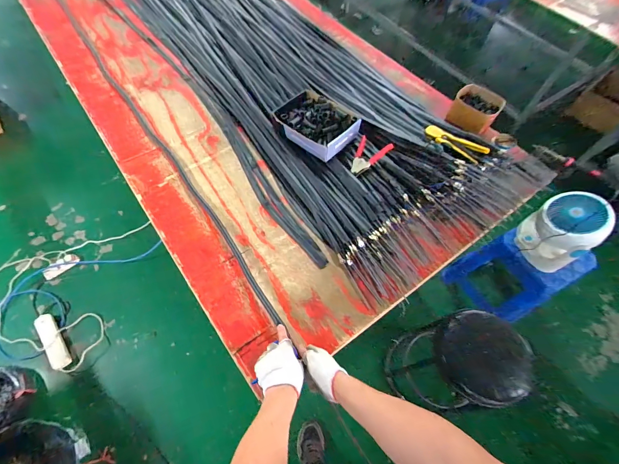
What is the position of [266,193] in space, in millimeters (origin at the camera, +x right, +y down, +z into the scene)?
(-145, -125, 1013)

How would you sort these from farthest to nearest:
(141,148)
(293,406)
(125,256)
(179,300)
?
(125,256)
(179,300)
(141,148)
(293,406)

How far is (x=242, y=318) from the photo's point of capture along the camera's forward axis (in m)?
0.790

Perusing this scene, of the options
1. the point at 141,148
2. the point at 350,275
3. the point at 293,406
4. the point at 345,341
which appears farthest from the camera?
the point at 141,148

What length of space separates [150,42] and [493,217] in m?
1.596

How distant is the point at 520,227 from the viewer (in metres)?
1.225

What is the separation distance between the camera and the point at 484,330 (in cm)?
97.5

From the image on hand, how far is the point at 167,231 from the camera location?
91.4cm

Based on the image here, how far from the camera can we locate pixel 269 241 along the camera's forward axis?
916mm

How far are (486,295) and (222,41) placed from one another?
1.673 meters

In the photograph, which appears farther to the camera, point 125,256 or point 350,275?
point 125,256

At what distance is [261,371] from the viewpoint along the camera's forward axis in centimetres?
63.6

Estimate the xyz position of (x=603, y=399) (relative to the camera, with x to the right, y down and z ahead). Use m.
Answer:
(1.116, 0.642, 1.194)

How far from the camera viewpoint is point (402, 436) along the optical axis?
1.594ft

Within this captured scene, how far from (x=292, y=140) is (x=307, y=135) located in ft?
0.190

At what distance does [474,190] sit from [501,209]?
0.106 meters

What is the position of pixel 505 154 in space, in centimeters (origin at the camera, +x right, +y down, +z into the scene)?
(62.6, -24.6, 102.8)

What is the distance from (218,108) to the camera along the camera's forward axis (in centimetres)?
120.3

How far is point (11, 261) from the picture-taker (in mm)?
1599

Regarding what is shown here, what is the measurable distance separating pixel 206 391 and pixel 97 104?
4.336ft

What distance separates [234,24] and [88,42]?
67.9cm

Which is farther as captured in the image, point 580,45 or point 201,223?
point 580,45

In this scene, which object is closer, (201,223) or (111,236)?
(201,223)
